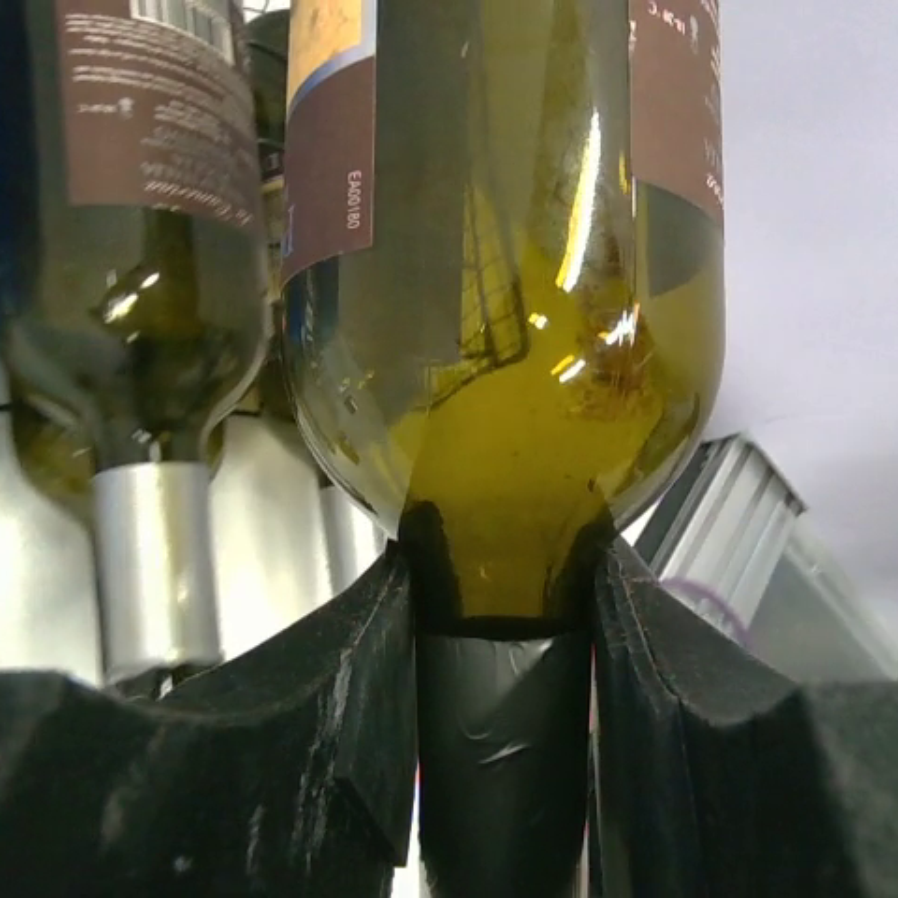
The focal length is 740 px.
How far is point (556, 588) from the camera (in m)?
0.114
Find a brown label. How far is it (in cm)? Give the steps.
Position in the image: (156, 75)
Endpoints: (64, 120), (252, 106)
Span in the image = √((252 - 64)² + (120 - 106)²) = 189 px
True span ≈ 5.0 cm
Distance = focal length · true span / span in the image = 740 · 5.0 / 189 = 19.6 cm
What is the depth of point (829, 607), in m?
0.617
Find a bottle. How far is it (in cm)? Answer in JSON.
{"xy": [122, 244], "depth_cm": 18.7}
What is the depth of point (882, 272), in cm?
42.7
